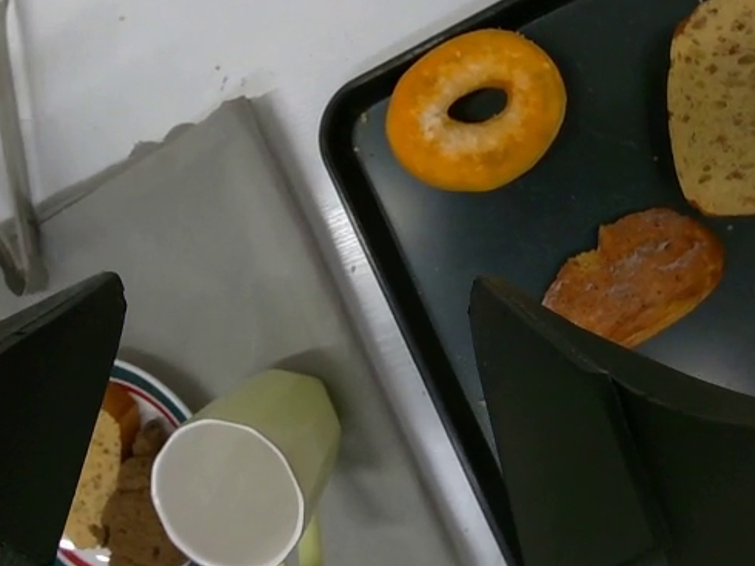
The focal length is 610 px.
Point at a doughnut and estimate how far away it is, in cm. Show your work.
Location: (446, 153)
Edges: (413, 174), (540, 47)
Apparent size = sqrt((540 - 413)^2 + (174 - 47)^2) = 180 px
Physical size: about 9.5 cm
Depth = focal length * physical size / apparent size = 610 * 9.5 / 180 = 32.2 cm
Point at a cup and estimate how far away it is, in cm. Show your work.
Location: (239, 477)
Edges: (155, 461), (324, 484)
Apparent size = sqrt((324 - 155)^2 + (484 - 461)^2) = 171 px
Physical size: about 9.0 cm
Depth = focal length * physical size / apparent size = 610 * 9.0 / 171 = 32.1 cm
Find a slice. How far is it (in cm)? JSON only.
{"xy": [732, 53], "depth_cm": 28.9}
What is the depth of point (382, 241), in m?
0.381
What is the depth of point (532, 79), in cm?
32.0
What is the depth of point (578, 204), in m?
0.350
